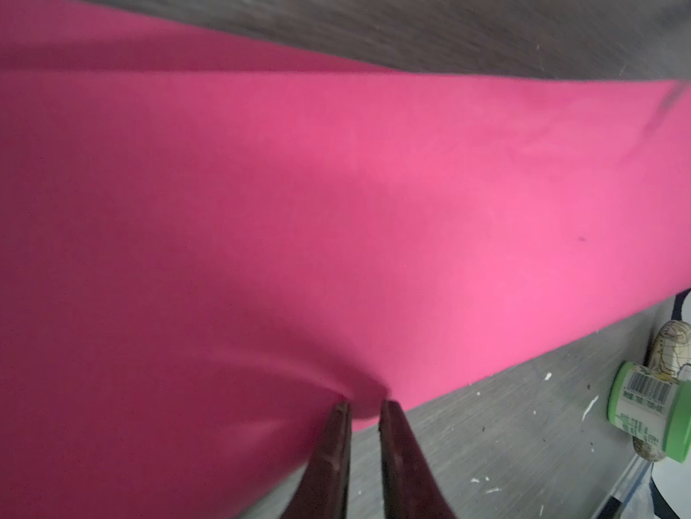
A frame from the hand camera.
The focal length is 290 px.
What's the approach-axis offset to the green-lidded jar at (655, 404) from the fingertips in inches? 4.6 inches
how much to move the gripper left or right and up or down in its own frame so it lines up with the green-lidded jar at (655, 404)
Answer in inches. Right 10.5 inches, then down 5.8 inches
